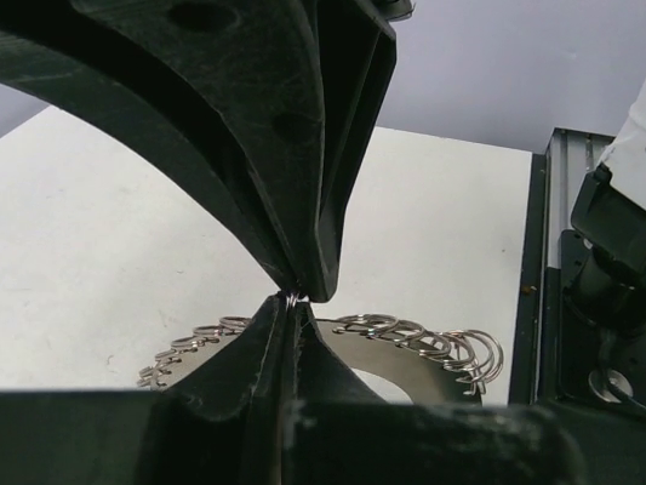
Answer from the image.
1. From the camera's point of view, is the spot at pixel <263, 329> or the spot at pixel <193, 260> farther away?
spot at pixel <193, 260>
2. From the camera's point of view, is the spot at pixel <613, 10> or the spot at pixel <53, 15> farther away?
spot at pixel <613, 10>
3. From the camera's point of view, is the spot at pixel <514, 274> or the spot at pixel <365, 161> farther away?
spot at pixel <365, 161>
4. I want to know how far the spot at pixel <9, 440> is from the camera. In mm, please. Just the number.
31
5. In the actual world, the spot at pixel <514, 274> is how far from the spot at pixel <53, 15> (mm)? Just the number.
460
